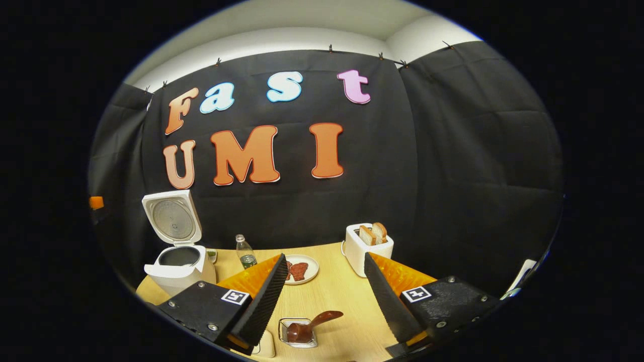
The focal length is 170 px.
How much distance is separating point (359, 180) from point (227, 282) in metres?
0.803

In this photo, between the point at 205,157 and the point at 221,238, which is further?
the point at 221,238

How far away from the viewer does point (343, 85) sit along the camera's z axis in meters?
0.737

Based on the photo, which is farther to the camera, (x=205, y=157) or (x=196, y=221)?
(x=205, y=157)

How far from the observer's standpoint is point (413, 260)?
81.5 cm

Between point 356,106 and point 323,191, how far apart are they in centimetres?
55.6

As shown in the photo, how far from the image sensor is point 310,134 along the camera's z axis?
0.754 metres

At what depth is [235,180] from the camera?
72.7 centimetres

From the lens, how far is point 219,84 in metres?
0.619

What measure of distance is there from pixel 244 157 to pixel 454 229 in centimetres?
114.4

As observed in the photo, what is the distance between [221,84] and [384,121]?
1.016 m

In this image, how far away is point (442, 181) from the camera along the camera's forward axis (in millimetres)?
678

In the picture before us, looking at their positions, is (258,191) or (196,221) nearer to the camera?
(196,221)

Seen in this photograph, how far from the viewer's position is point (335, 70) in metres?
0.715

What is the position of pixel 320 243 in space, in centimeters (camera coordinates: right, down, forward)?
(-1.4, 37.3, 84.8)

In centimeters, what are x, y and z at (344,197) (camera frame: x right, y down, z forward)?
(11.1, 7.7, 82.9)

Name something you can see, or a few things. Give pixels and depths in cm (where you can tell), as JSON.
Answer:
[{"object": "worktop", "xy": [332, 296], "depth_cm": 39.2}, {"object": "cooker", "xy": [178, 263]}, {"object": "wire holder", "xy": [297, 333]}]

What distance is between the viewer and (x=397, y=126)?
819mm
